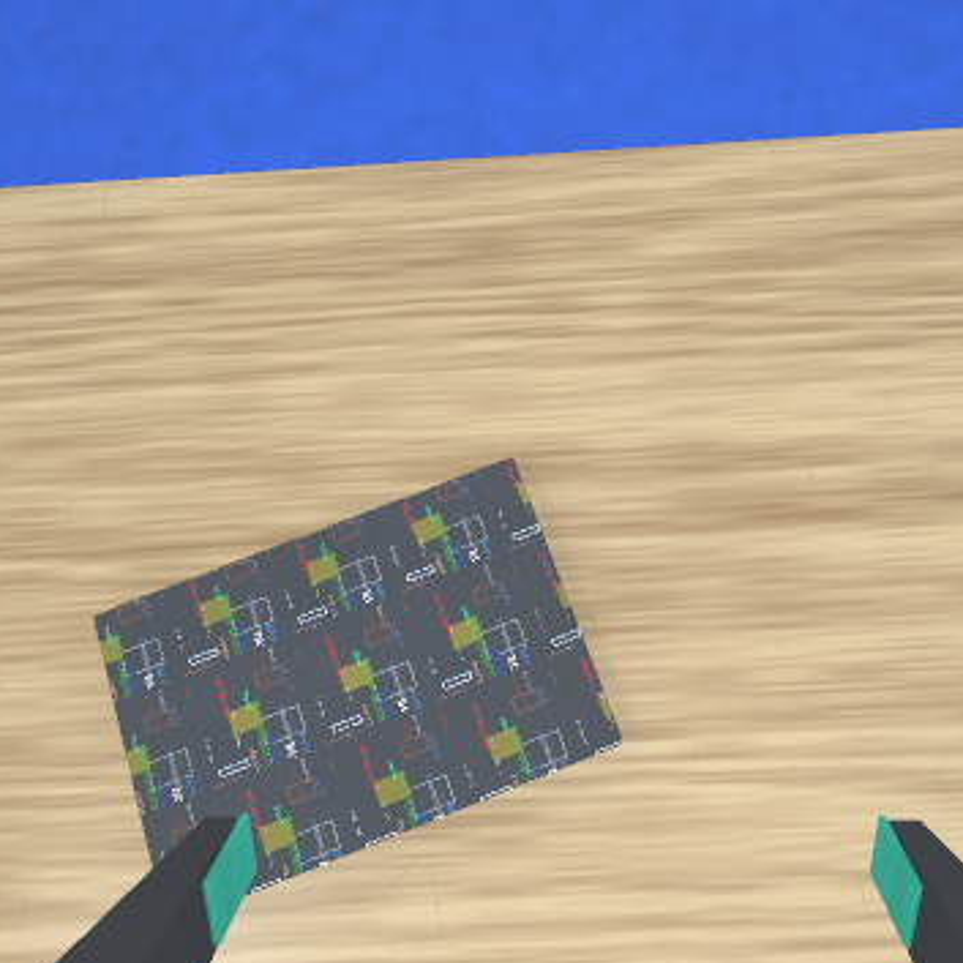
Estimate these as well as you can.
distance, fingertips to the book at column 356, row 677: 24 centimeters
shift to point the gripper at the spot at pixel column 175, row 211: left by 21 centimeters, up by 11 centimeters
left or right from the jaws to the spot at pixel column 811, row 710: right
